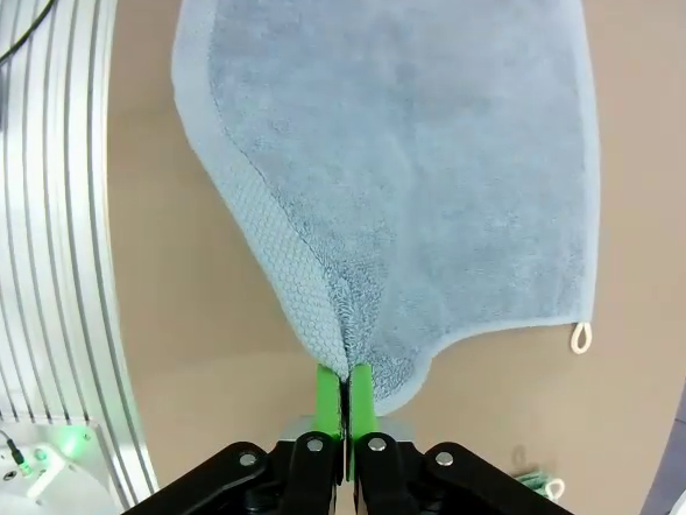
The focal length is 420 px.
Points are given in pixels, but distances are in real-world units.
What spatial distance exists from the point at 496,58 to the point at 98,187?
1.299ft

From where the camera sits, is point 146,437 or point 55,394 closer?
point 146,437

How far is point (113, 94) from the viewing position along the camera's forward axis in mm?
254

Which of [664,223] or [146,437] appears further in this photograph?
[664,223]

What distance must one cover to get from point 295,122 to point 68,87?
313 mm

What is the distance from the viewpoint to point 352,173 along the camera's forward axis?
0.258 m

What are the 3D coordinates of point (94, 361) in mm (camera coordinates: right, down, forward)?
(-283, 116, 413)

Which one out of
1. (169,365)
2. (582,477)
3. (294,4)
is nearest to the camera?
(294,4)

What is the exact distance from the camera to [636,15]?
305 millimetres

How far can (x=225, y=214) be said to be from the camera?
11.01 inches

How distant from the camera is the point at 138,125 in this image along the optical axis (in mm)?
260

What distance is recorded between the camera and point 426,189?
295mm

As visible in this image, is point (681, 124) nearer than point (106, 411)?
Yes

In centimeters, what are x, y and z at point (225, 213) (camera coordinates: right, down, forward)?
(-8.0, -3.0, 27.9)

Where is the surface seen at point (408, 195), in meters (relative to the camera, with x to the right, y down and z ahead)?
(0.045, -0.044, 0.290)

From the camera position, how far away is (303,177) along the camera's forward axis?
0.248 m

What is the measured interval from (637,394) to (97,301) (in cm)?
60.4

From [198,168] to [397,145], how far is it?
0.135m

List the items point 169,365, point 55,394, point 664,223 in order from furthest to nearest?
point 55,394, point 664,223, point 169,365

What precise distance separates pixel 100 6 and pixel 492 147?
0.432m

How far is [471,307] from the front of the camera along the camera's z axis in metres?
0.313

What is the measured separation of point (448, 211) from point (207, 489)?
0.256 metres

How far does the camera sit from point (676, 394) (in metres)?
0.386
